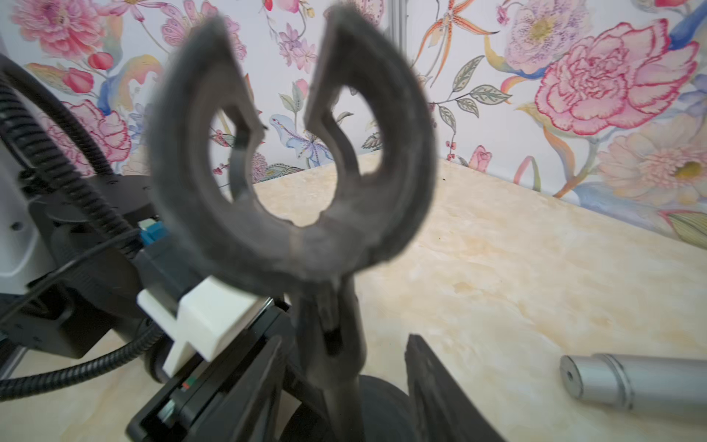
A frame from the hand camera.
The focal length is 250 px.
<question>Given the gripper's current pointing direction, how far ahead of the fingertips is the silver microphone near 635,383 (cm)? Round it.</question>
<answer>The silver microphone near 635,383 is 4 centimetres ahead.</answer>
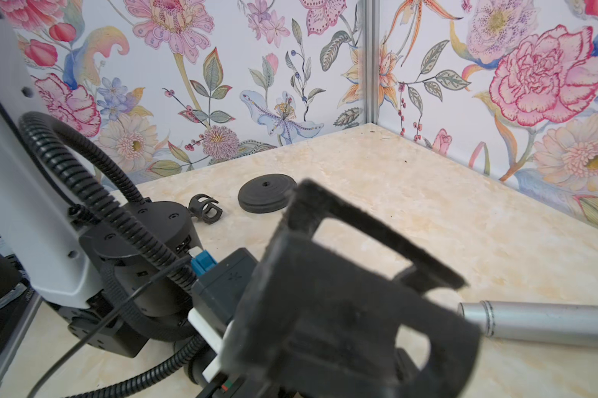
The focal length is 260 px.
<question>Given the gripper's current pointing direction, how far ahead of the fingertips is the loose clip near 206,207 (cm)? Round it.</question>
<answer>The loose clip near 206,207 is 36 centimetres ahead.</answer>
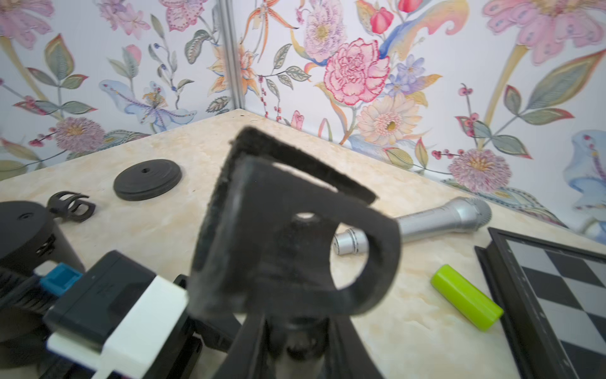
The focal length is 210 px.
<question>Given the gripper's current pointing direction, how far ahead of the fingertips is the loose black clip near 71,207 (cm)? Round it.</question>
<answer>The loose black clip near 71,207 is 22 centimetres ahead.</answer>
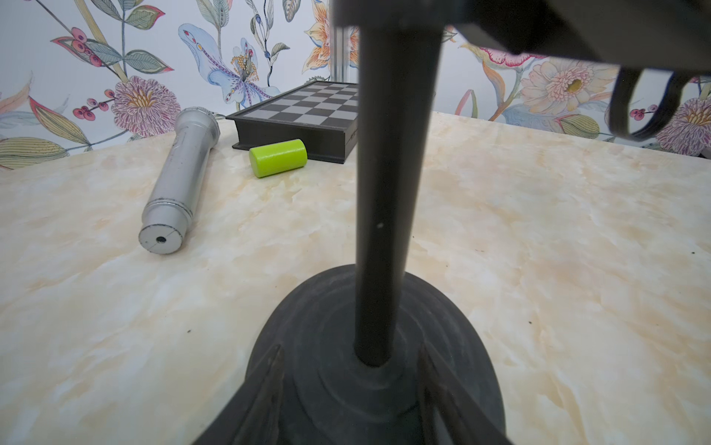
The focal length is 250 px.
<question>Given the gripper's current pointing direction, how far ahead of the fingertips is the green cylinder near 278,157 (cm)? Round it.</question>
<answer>The green cylinder near 278,157 is 20 centimetres ahead.</answer>
